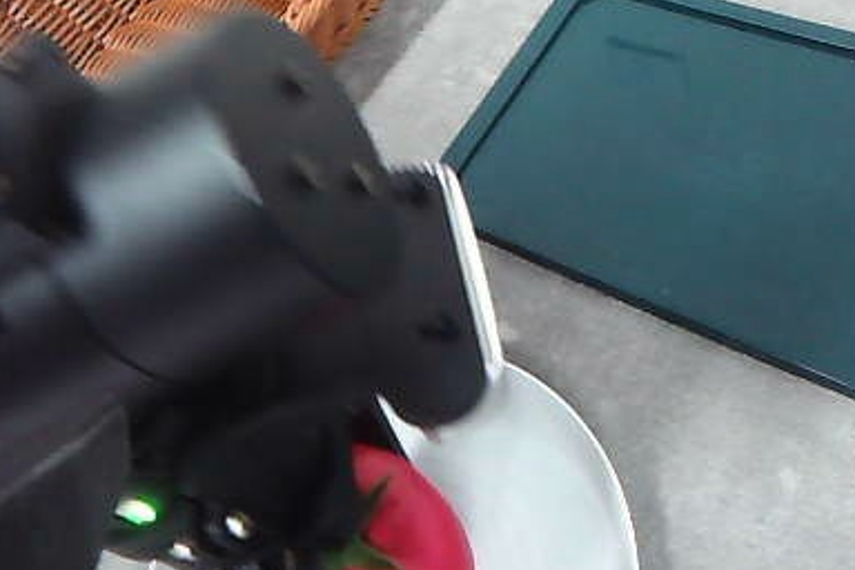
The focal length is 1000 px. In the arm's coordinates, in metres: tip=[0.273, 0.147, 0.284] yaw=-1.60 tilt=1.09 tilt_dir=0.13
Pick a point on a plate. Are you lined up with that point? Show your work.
Plate: pixel (555, 526)
Spot straight below the gripper: below the picture
Error right in the picture ≈ -0.047 m
Error up in the picture ≈ 0.083 m
Picture right, in the arm's axes = (cos(yaw), sin(yaw)) = (cos(-1.60), sin(-1.60)) = (-0.029, -1.000)
Picture up, in the arm's axes = (-sin(yaw), cos(yaw)) = (1.000, -0.029)
Move = error right · picture right + error up · picture up = -0.047 · (-0.029, -1.000) + 0.083 · (1.000, -0.029) = (0.084, 0.045) m
Goal = tip + move = (0.273, 0.147) + (0.084, 0.045) = (0.357, 0.192) m
Length of the move = √(0.084² + 0.045²) = 0.095 m
Lined up (within 0.02 m)? 0.095 ≥ 0.02, so no
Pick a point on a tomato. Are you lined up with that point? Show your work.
Tomato: pixel (415, 559)
Spot straight below the gripper: below the picture
Error right in the picture ≈ -0.081 m
Error up in the picture ≈ 0.056 m
Picture right, in the arm's axes = (cos(yaw), sin(yaw)) = (cos(-1.60), sin(-1.60)) = (-0.029, -1.000)
Picture up, in the arm's axes = (-sin(yaw), cos(yaw)) = (1.000, -0.029)
Move = error right · picture right + error up · picture up = -0.081 · (-0.029, -1.000) + 0.056 · (1.000, -0.029) = (0.058, 0.079) m
Goal = tip + move = (0.273, 0.147) + (0.058, 0.079) = (0.331, 0.226) m
Length of the move = √(0.058² + 0.079²) = 0.098 m
Lined up (within 0.02 m)? 0.098 ≥ 0.02, so no
